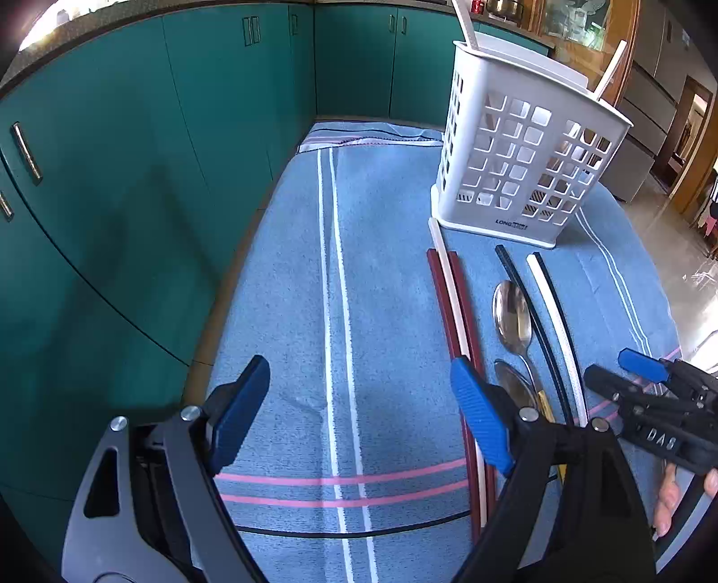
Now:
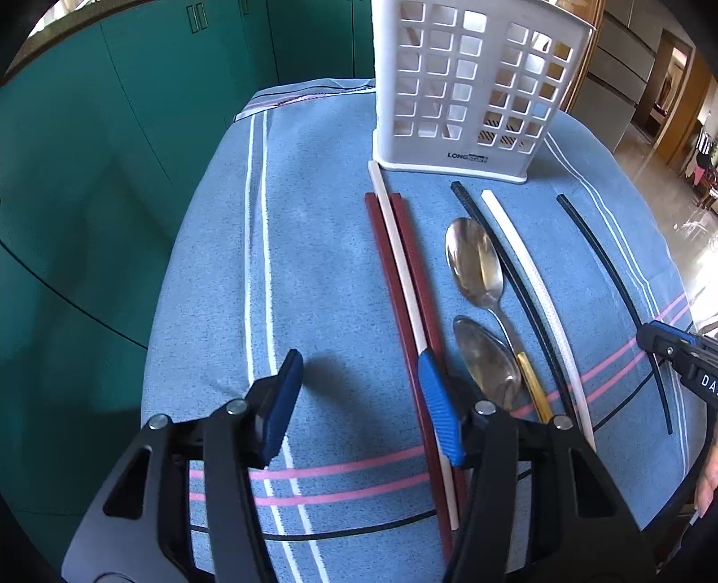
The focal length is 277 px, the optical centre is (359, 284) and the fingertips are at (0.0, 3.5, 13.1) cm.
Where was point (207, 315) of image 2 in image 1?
[287, 339]
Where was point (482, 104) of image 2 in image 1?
[532, 183]
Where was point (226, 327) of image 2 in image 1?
[307, 353]
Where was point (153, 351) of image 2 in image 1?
[226, 366]
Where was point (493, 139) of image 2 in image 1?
[534, 212]
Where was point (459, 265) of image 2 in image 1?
[502, 319]
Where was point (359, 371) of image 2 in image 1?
[422, 398]
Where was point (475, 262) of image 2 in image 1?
[514, 317]
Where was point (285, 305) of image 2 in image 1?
[362, 339]
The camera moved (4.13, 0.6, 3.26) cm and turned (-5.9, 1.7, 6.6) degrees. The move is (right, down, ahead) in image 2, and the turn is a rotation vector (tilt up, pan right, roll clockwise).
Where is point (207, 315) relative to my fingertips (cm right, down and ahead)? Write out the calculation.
Same point in image 1: (287, 339)
Lens distortion: too large to triangulate
Depth by eye ~ 14.7 cm
Right of the camera ~ -9.1 cm
Down from the camera ~ 1.8 cm
From the fingertips = (right, down, depth) - fingertips = (-9.1, 1.8, 14.7) - (0.0, 3.5, 13.1) = (-9.1, -1.7, 1.6) cm
Is that point where the fingertips would close? no
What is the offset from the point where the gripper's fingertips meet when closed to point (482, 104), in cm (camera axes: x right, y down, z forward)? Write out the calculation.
Same point in image 1: (532, 183)
Lens distortion: too large to triangulate
Depth by eye ~ 14.5 cm
Right of the camera ~ 8.4 cm
Down from the camera ~ -12.3 cm
From the fingertips = (right, down, depth) - fingertips = (8.4, -12.3, 14.5) - (0.0, 3.5, 13.1) = (8.4, -15.8, 1.4) cm
Is that point where the fingertips would close? no
